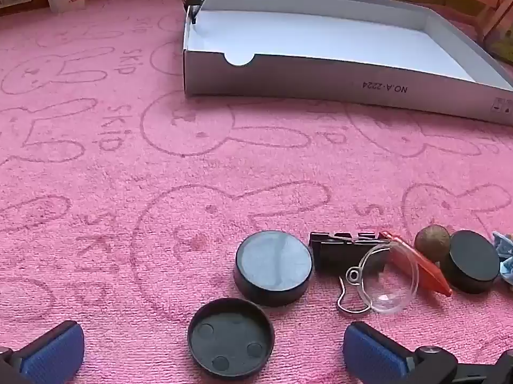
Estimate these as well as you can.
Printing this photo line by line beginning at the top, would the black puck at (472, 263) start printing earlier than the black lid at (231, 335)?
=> Yes
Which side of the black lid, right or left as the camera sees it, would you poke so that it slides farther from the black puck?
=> Right
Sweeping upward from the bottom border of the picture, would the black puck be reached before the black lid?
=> No
